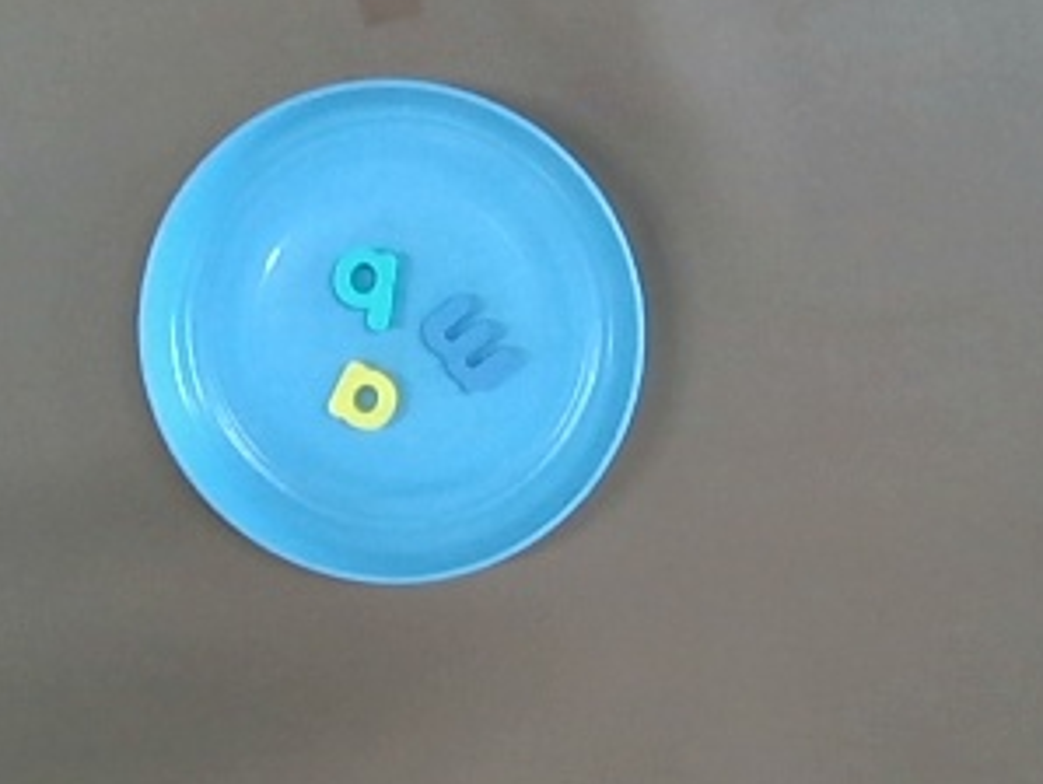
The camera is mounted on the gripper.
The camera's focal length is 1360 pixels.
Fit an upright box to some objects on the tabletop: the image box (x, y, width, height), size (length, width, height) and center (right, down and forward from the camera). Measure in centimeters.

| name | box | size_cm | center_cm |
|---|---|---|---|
| blue plate | [140, 80, 504, 504] | [19.3, 19.3, 2.0] | [-5.1, -2.3, 54.3] |

